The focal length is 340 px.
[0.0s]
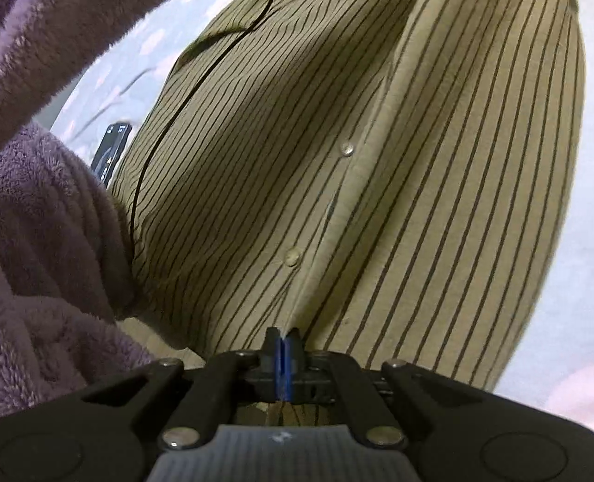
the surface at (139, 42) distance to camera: 627 mm
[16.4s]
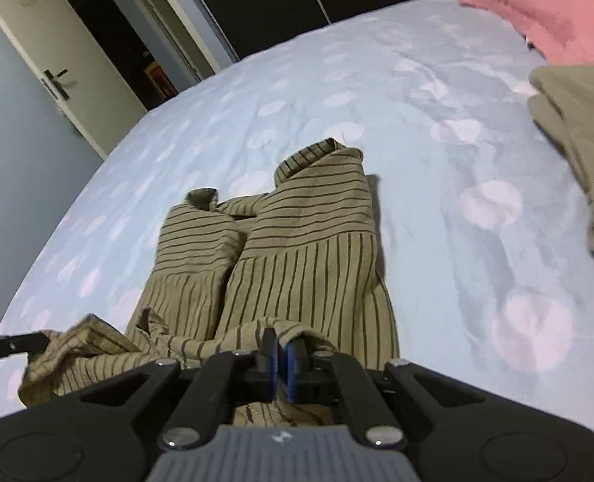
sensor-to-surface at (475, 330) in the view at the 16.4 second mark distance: 237 mm
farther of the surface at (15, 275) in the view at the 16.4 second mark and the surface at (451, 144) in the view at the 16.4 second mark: the surface at (15, 275) in the view at the 16.4 second mark
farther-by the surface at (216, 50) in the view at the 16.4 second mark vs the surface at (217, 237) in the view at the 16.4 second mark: 1548 mm
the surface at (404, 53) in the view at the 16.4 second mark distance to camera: 659 mm
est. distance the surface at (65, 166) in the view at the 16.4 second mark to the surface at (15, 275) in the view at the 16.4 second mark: 706 mm
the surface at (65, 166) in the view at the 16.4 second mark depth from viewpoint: 1667 mm
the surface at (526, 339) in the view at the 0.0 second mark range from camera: 179 mm
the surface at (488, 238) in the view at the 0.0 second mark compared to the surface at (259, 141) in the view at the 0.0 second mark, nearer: the surface at (488, 238) in the view at the 0.0 second mark
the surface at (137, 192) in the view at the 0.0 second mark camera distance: 395 mm
